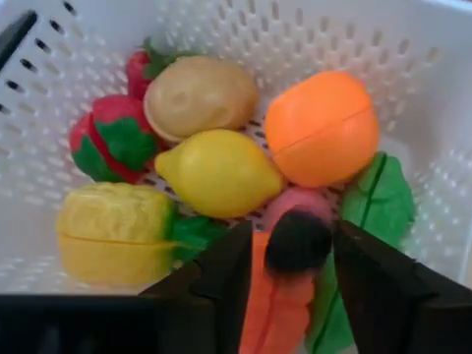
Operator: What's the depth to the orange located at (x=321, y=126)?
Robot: Its depth is about 13.0 centimetres.
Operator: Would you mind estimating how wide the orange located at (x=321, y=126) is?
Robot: Around 4.7 centimetres across.
